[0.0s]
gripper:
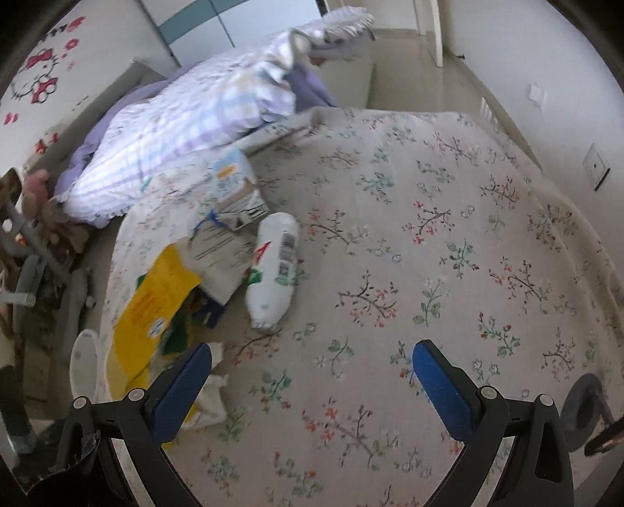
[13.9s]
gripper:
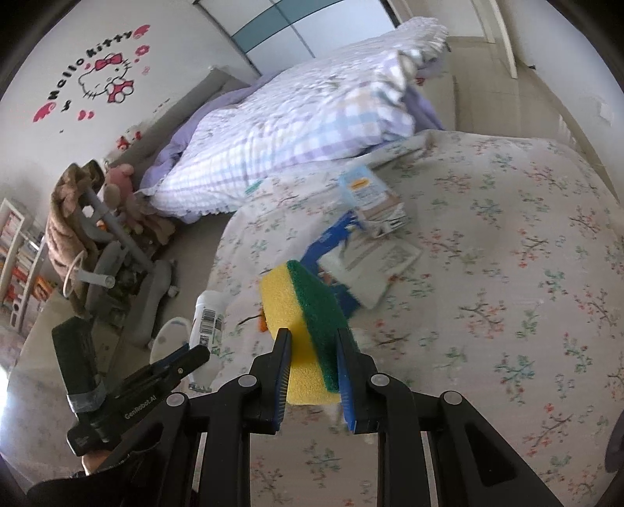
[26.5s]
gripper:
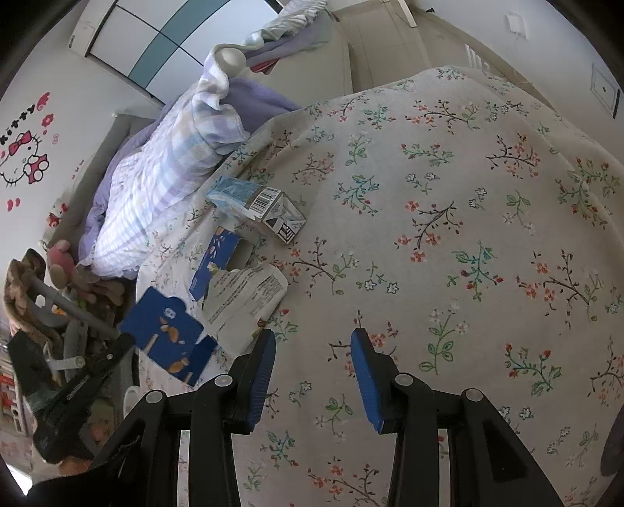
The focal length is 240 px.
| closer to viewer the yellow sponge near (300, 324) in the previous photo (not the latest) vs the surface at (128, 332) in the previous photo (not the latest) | The yellow sponge near (300, 324) in the previous photo (not the latest) |
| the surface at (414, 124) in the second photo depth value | 0.292 m |
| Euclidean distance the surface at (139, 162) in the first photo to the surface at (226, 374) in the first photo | 0.543 m |
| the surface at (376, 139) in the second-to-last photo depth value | 0.301 m |
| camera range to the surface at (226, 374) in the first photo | 0.205 m |
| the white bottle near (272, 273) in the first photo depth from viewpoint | 0.205 m |
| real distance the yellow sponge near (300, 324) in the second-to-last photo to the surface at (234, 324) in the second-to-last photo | 0.270 m |
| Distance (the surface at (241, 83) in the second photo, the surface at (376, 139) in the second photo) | 2.308 m |
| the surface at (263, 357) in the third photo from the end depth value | 0.206 m |
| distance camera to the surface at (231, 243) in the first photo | 0.234 m |
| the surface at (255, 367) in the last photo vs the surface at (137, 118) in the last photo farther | The surface at (137, 118) in the last photo |
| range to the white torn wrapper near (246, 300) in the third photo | 0.230 m |
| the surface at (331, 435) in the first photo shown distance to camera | 0.165 m |
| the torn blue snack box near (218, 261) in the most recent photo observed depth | 0.248 m |
